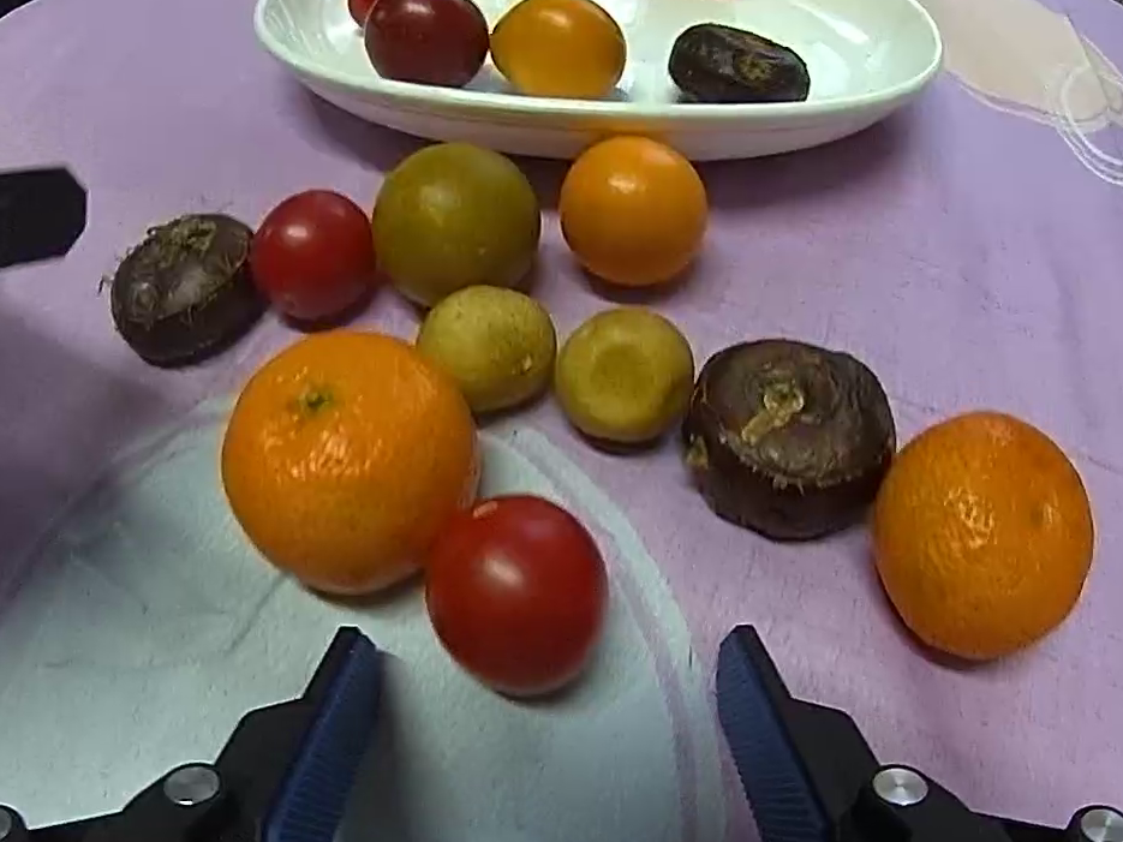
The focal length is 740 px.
(1) Between the white oval plate at (x=861, y=34) and the large orange at (x=348, y=457), what's the distance in m?
Solution: 0.27
(2) Between the dark fruit at (x=788, y=424) and the small red tomato at (x=515, y=577), what's the distance in m?
Solution: 0.06
(3) For my lab report, what is the width of the small red tomato at (x=515, y=577) in m?
Solution: 0.03
(4) Estimate the distance from the camera to the small red tomato at (x=515, y=577). (in m)
Solution: 0.11
(5) Does the dark fruit at (x=788, y=424) or the white oval plate at (x=861, y=34) sit farther from the camera?
Solution: white oval plate
